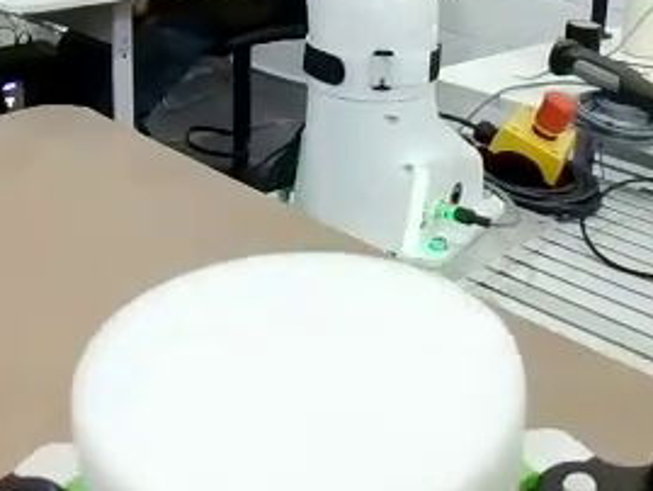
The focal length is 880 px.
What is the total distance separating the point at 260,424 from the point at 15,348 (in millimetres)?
326

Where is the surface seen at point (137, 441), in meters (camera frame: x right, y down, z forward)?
(-0.021, 0.023, 0.098)

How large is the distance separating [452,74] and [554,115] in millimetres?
303

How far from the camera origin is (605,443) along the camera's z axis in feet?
1.139

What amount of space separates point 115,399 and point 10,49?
94.10 inches

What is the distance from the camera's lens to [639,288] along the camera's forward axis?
74.9 centimetres

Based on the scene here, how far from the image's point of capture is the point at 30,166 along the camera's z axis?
0.598 metres

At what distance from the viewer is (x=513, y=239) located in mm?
809

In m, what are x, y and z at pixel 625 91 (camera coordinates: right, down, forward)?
(0.362, -0.179, 1.008)

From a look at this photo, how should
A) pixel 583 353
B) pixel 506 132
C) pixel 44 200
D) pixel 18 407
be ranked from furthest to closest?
pixel 506 132
pixel 44 200
pixel 583 353
pixel 18 407

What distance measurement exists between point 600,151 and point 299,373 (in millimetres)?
925

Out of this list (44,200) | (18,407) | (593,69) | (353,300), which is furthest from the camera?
(593,69)

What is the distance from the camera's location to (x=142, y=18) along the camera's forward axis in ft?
7.311

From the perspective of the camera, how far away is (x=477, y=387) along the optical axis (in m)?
0.104

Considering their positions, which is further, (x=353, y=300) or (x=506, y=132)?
(x=506, y=132)

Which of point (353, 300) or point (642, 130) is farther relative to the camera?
point (642, 130)

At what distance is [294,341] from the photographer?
11.3cm

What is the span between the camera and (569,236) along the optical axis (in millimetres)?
833

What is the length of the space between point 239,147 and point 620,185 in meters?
1.835

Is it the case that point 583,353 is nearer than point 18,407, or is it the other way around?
point 18,407

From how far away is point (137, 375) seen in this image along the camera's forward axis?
0.356 feet

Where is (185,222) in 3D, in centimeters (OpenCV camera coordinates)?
(-8.4, -1.3, 52.4)

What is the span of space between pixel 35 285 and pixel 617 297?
493 mm
